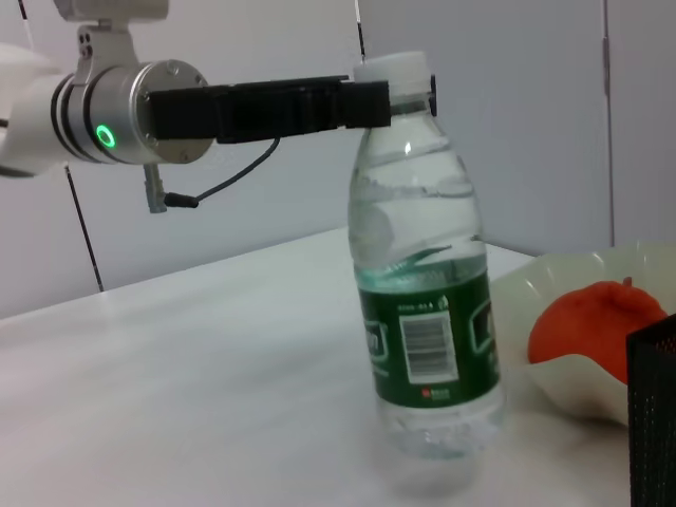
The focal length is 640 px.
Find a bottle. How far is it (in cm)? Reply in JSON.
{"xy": [416, 245], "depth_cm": 28.6}
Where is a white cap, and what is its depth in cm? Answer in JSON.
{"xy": [407, 73], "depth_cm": 27.9}
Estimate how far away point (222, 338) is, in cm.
58.9
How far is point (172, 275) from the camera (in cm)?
81.1
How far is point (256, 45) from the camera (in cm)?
81.2
